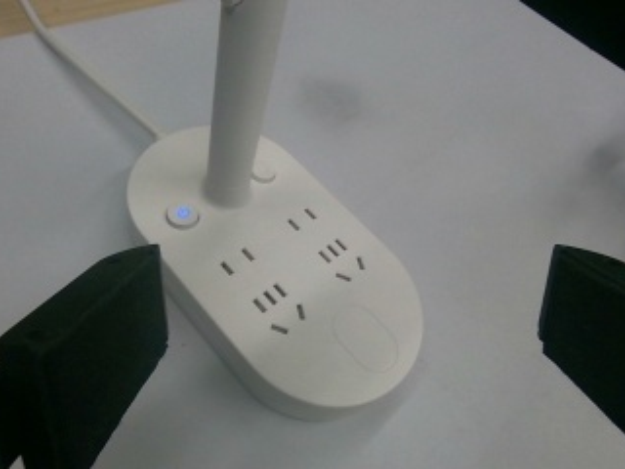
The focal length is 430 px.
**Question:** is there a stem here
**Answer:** Yes.

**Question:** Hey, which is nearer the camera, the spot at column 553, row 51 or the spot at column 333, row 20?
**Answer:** The spot at column 333, row 20.

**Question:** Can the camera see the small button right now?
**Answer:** Yes.

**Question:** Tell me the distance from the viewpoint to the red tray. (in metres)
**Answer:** Not in the image.

